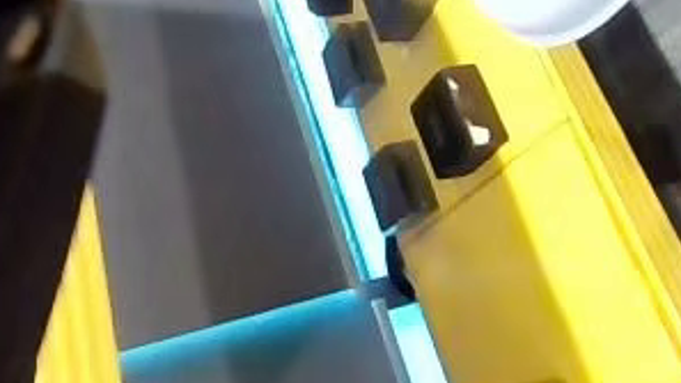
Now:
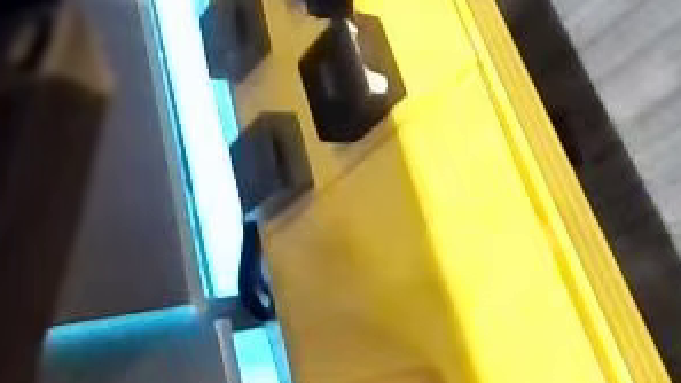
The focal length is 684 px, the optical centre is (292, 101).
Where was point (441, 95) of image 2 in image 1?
[537, 142]
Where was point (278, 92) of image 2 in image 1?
[395, 125]
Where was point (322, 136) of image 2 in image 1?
[438, 173]
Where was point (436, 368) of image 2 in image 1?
[562, 379]
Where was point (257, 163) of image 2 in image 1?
[380, 192]
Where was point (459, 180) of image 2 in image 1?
[561, 221]
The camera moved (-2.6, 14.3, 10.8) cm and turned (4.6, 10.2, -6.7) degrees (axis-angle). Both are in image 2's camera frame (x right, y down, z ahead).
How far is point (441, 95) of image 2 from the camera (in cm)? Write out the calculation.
In image 1: (537, 142)
Lens distortion: small
Without the rotation = (537, 142) rotated by (-4.6, -10.2, 6.7) degrees = (399, 215)
Shift in y = 215 − 95 = 120 px
Pixels from centre = 215 − 101 = 114 px
Depth = (focal length × move down − pixels from centre × move ahead) ÷ shift = (684 × 14.3 − 114 × 10.8) ÷ 120 = (9781.2 − 1231.2) ÷ 120 = 8550 ÷ 120 = 71.2 cm
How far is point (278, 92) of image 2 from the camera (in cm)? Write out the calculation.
In image 1: (395, 125)
Lens distortion: small
Without the rotation = (395, 125) rotated by (-4.6, -10.2, 6.7) degrees = (266, 184)
Shift in y = 184 − 92 = 92 px
Pixels from centre = 184 − 101 = 83 px
Depth = (focal length × move down − pixels from centre × move ahead) ÷ shift = (684 × 14.3 − 83 × 10.8) ÷ 92 = (9781.2 − 896.4) ÷ 92 = 8884.8 ÷ 92 = 96.6 cm
